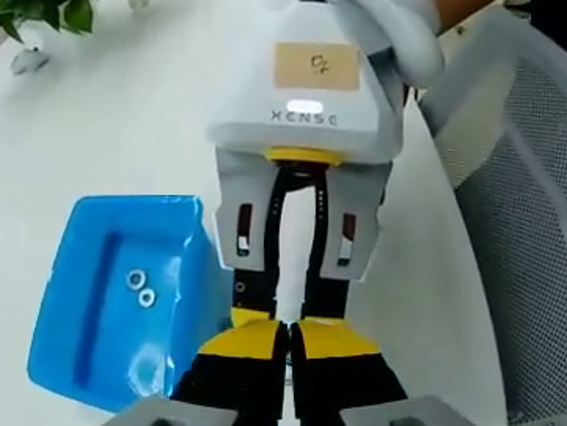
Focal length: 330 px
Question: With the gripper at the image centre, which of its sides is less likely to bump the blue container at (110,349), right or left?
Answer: right

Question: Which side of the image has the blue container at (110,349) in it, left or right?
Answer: left

